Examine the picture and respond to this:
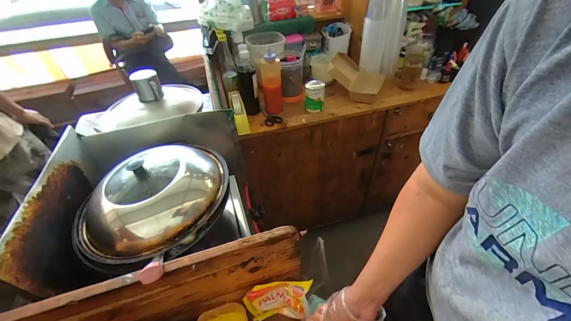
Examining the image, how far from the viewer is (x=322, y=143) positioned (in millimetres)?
1091

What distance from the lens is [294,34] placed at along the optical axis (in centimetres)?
118.7

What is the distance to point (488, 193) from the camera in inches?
9.72

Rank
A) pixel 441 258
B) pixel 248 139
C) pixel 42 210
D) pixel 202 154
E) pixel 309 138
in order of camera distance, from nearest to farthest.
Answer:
1. pixel 441 258
2. pixel 42 210
3. pixel 202 154
4. pixel 248 139
5. pixel 309 138

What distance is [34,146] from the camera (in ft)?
3.999

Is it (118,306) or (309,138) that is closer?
(118,306)

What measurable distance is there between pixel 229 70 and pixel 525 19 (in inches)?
35.38

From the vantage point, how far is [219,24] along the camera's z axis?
965mm

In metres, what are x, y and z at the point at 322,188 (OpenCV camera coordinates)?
(0.177, 0.137, 1.262)

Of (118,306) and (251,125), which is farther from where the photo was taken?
(251,125)

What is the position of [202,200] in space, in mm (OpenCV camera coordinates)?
(-187, 91, 592)

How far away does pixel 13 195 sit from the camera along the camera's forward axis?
1245 mm

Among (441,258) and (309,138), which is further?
(309,138)

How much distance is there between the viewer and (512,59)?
0.217 m

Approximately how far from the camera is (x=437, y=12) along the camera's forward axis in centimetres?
118.1

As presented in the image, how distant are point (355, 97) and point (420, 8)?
1.677 ft

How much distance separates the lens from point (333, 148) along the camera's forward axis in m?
1.128

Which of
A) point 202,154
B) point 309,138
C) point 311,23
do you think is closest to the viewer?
point 202,154

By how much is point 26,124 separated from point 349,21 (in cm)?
155.6

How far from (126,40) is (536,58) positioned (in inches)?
105.22

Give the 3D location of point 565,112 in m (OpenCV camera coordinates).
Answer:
(0.193, -0.033, 0.180)

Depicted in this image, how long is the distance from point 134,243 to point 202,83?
224.4 centimetres

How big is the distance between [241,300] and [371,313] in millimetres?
253
